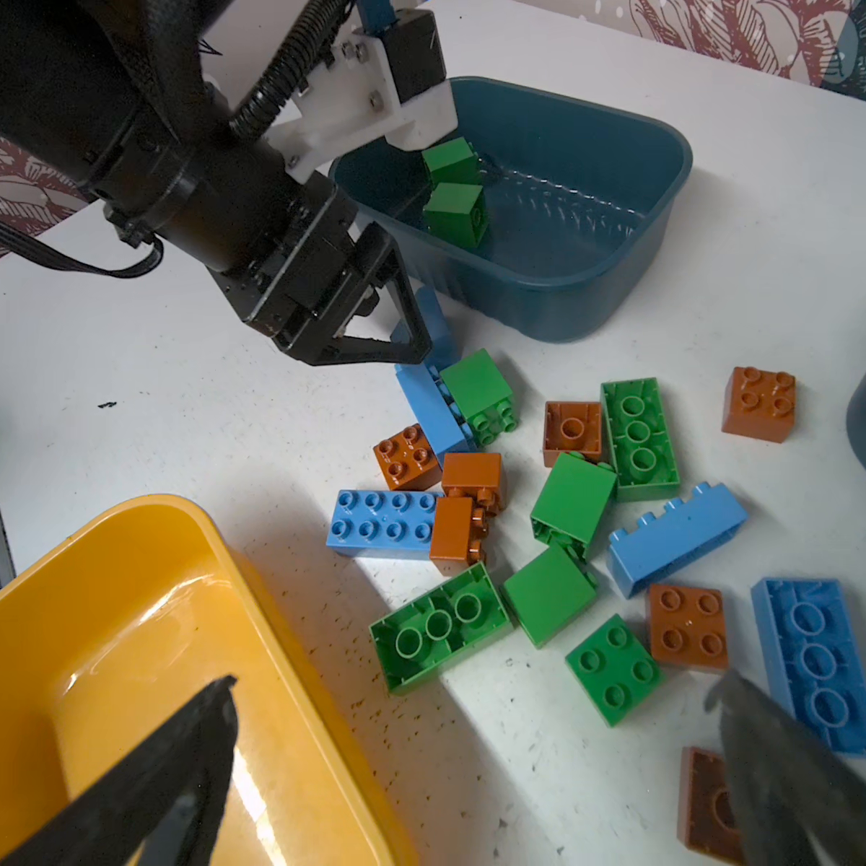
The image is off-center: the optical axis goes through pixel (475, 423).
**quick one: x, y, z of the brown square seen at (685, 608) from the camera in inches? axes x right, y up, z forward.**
[3.7, -3.1, 8.8]

